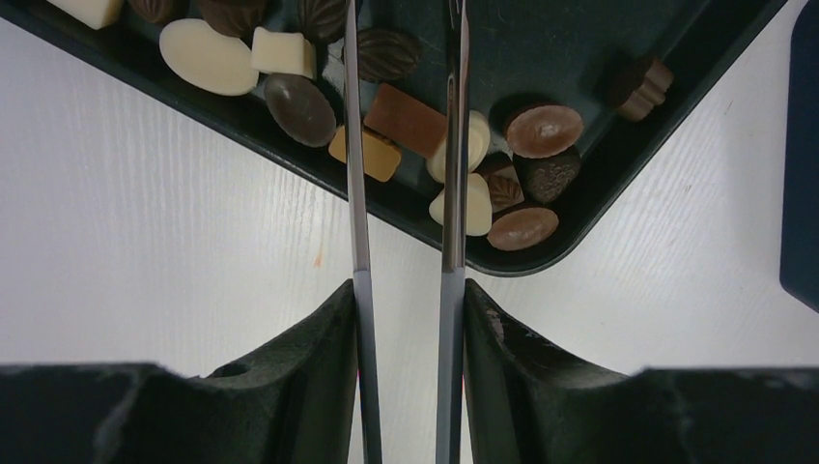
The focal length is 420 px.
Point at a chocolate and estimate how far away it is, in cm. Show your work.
Position in the image: (299, 106)
Edges: (279, 125), (320, 91)
Size in pixels = √((320 − 279)² + (125 − 91)²) = 53 px
Real size ≈ 2.4 cm
Distance from the camera = focal length × real size ÷ size in pixels = 420 × 2.4 ÷ 53 = 19.0 cm
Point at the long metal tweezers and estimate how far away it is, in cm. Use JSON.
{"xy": [362, 277], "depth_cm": 13.7}
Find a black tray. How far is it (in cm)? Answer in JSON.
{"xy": [552, 45], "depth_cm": 19.2}
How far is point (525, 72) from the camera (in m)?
0.20
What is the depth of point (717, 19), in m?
0.18
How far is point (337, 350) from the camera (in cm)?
9.4
